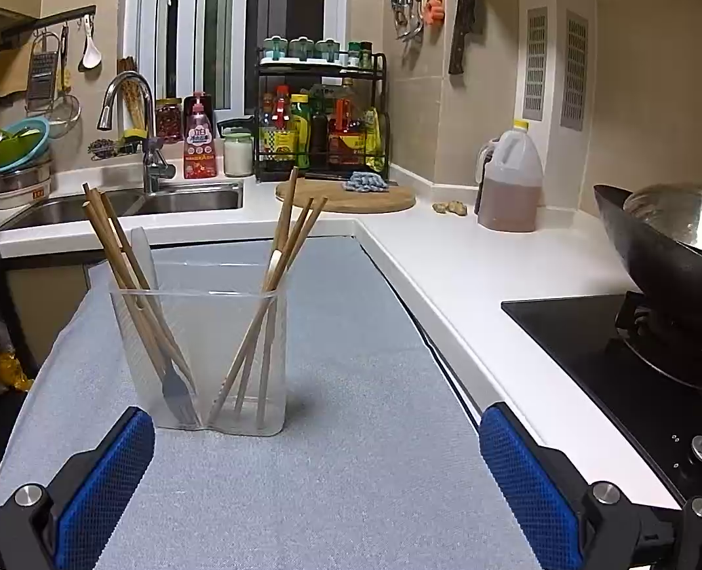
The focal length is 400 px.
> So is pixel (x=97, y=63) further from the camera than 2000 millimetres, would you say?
No.
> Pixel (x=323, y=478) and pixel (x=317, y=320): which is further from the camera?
Pixel (x=317, y=320).
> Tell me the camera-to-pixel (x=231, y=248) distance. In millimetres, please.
753 millimetres.
